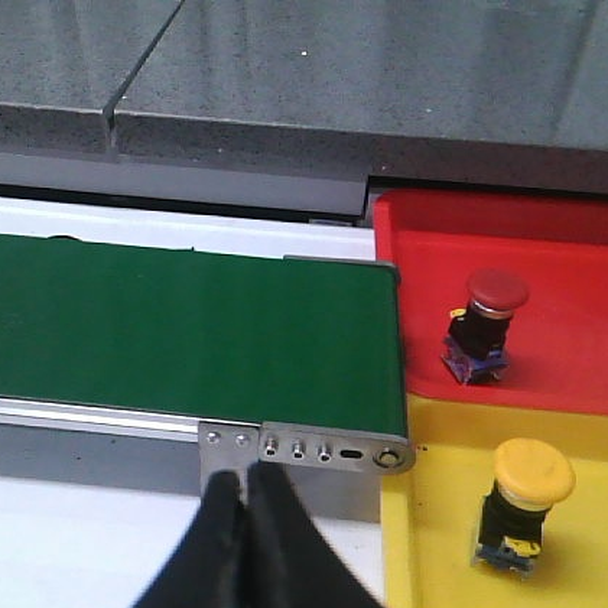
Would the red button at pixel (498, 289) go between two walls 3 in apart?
yes
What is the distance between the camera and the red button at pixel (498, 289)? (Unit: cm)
about 44.5 cm
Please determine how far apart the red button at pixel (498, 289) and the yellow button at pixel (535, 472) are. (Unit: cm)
about 14.1 cm
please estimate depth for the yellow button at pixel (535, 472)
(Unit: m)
about 0.341 m
